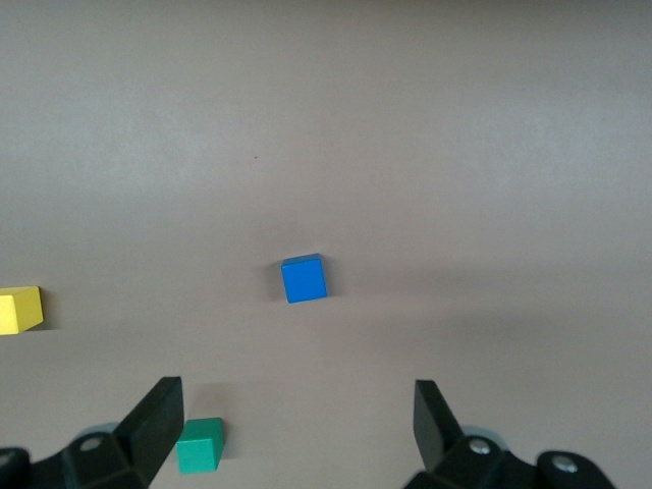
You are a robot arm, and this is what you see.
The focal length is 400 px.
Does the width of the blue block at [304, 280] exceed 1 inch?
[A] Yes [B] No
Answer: [A]
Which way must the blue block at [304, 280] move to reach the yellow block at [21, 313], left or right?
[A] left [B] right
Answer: [A]
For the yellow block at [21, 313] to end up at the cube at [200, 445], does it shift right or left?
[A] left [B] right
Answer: [B]
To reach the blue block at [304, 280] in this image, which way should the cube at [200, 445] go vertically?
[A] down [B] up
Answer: [B]
